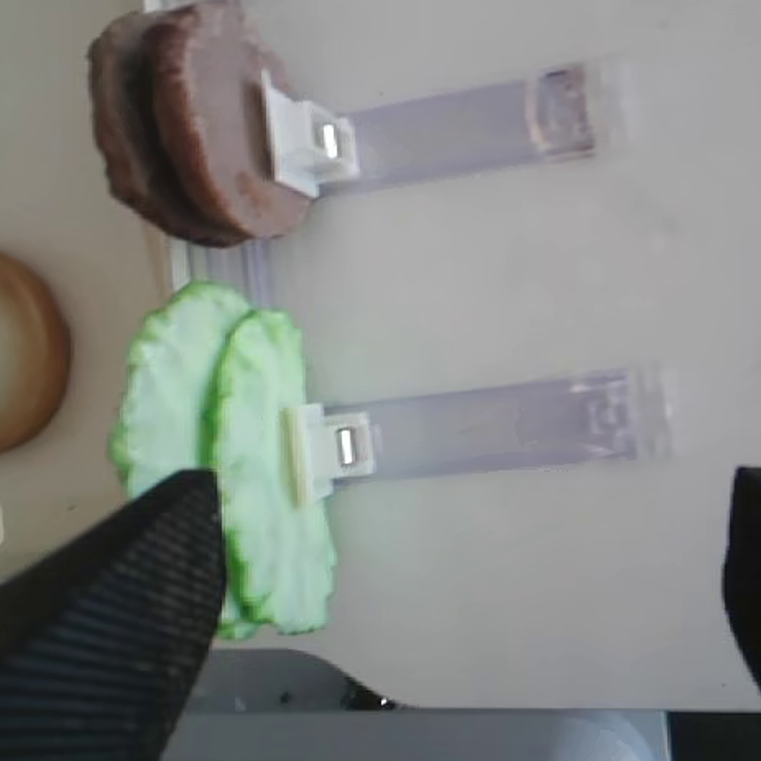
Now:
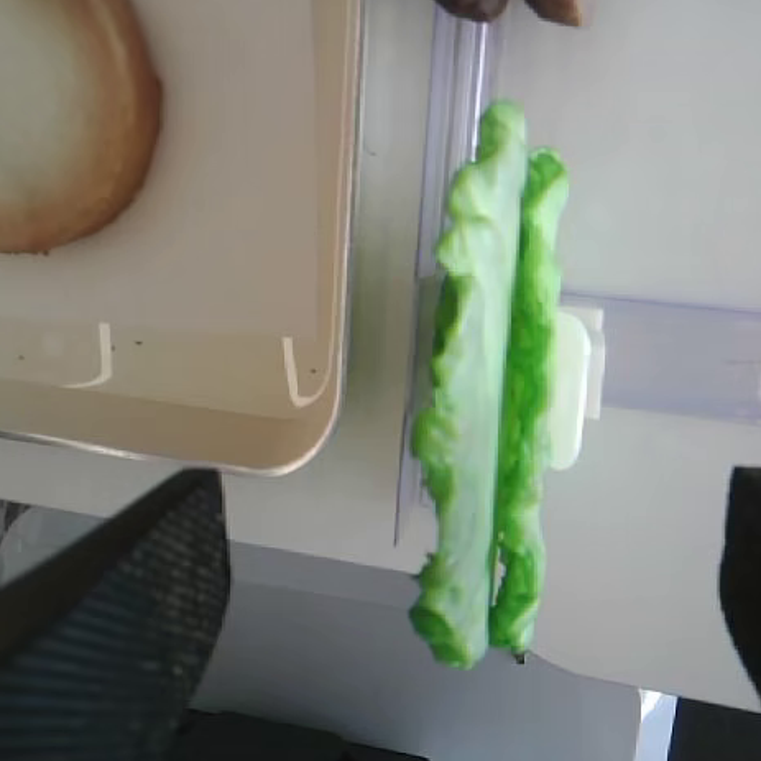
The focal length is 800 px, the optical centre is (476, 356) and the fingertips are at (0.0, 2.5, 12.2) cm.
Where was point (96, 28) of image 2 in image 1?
[20, 301]
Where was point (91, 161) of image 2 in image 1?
[24, 384]
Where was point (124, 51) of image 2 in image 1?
[38, 311]
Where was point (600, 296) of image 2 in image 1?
[368, 403]
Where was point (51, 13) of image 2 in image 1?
out of view
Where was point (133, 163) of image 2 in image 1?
[53, 381]
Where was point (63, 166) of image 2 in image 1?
[6, 391]
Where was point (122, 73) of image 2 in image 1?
[38, 325]
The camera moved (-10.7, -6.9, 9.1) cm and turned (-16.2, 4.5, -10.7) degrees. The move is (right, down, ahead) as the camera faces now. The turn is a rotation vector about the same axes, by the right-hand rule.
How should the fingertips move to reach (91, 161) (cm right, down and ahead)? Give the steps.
In image 1: (24, 384)
Lens distortion: small
Without the rotation = (24, 384) rotated by (16.2, -4.5, 10.7) degrees = (-62, 49)
Disparity in x = -62 - 91 = -153 px
Pixels from centre = -62 - 476 = -538 px
Depth = (focal length * move right - pixels from centre * move ahead) / disparity = (800 * (-10.7) - (-538) * 9.1) / (-153) = (-8560 - (-4895.8)) / (-153) = -3664.2 / (-153) = 23.9 cm
Right of the camera ≈ -11.4 cm
Down from the camera ≈ -5.7 cm
Offset = (right, down, depth) - fingertips = (-11.4, -5.7, 23.9) - (0.0, 2.5, 12.2) = (-11.4, -8.2, 11.7) cm
Between the fingers? no
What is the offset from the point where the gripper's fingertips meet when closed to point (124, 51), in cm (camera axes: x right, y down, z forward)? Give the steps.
In image 1: (38, 311)
Lens distortion: small
Without the rotation = (38, 311) rotated by (16.2, -4.5, 10.7) degrees = (-45, -34)
Disparity in x = -45 - 124 = -169 px
Pixels from centre = -45 - 476 = -521 px
Depth = (focal length * move right - pixels from centre * move ahead) / disparity = (800 * (-10.7) - (-521) * 9.1) / (-169) = (-8560 - (-4741.1)) / (-169) = -3818.9 / (-169) = 22.6 cm
Right of the camera ≈ -9.8 cm
Down from the camera ≈ -8.5 cm
Offset = (right, down, depth) - fingertips = (-9.8, -8.5, 22.6) - (0.0, 2.5, 12.2) = (-9.8, -11.0, 10.4) cm
Between the fingers? no
